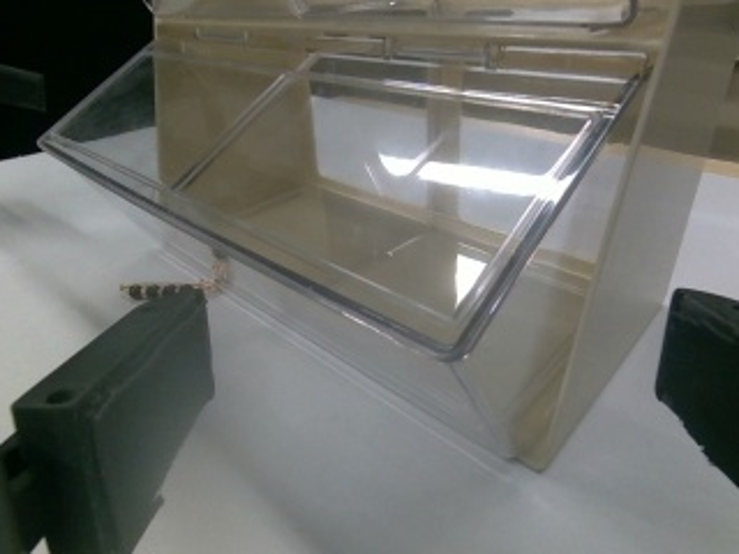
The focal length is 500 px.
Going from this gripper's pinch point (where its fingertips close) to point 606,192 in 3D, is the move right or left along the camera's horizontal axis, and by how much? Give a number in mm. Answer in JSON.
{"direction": "right", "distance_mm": 53}

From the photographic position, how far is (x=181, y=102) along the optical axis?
288 millimetres

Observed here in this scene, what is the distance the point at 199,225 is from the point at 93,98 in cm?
16.2

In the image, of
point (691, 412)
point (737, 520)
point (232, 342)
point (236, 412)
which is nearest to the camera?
point (691, 412)

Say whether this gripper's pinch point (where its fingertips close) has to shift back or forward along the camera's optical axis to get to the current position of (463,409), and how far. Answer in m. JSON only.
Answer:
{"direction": "forward", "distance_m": 0.035}

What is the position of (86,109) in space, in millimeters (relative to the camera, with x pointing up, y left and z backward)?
(87, 146, -263)

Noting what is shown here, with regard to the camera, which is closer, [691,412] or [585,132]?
[691,412]

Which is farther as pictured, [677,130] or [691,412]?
[677,130]

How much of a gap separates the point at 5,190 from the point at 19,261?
0.163 metres

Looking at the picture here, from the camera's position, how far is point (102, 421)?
0.062 meters

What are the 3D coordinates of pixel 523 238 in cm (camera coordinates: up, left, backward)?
(0.8, -3.3, -10.8)

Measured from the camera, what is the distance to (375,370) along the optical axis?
0.191m

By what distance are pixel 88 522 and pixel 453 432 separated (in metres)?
0.134

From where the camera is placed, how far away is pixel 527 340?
0.462 feet

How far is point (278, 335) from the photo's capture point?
0.235 m

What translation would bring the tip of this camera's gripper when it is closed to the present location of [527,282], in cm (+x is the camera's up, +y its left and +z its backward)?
(0.5, -2.8, -1.7)

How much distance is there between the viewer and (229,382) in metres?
0.210

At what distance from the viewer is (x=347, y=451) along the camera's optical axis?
174mm

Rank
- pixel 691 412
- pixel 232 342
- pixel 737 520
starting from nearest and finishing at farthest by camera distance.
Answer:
pixel 691 412 → pixel 737 520 → pixel 232 342

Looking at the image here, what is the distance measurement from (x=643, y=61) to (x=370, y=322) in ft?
0.316

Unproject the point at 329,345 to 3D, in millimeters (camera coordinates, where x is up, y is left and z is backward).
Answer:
(-29, 17, -211)

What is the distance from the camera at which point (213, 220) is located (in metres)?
0.156

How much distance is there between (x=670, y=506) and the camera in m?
0.147

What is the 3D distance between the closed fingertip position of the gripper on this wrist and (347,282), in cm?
2.1

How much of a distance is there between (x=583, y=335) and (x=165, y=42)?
270 mm

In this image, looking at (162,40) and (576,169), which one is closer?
(576,169)

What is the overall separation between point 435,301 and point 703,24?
0.370 feet
